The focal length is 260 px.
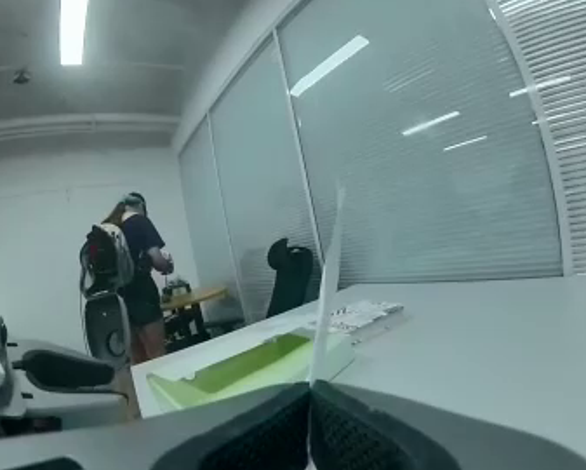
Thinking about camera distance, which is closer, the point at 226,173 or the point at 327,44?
the point at 327,44

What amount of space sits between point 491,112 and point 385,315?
0.76 meters

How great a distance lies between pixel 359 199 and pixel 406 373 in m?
0.90

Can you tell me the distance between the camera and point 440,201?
88.4 cm

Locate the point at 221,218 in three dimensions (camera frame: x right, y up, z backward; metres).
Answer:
(-0.637, 0.151, -2.318)

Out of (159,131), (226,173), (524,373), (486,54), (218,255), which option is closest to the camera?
(524,373)

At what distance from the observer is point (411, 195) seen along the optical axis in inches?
38.45

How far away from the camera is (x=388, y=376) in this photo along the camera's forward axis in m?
0.38

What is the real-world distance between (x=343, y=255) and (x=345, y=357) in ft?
2.83

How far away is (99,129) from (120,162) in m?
0.46

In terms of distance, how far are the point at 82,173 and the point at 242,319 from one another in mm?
2647

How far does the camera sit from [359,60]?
106.2 cm

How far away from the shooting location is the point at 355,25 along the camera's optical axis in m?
1.04

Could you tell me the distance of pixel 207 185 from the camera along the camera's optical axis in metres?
2.48

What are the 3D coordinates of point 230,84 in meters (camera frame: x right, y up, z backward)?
(-0.511, 1.210, -1.958)

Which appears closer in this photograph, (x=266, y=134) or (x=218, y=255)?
(x=266, y=134)

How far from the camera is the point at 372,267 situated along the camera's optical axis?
116.3 cm

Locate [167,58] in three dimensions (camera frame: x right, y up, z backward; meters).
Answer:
(-1.289, 1.808, -2.312)

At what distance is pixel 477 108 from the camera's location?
2.399 feet

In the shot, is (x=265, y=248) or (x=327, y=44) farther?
(x=265, y=248)

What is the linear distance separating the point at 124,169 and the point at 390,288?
3.19m

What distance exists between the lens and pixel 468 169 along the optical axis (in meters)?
0.79

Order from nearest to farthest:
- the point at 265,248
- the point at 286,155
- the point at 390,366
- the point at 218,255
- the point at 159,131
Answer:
the point at 390,366, the point at 286,155, the point at 265,248, the point at 218,255, the point at 159,131
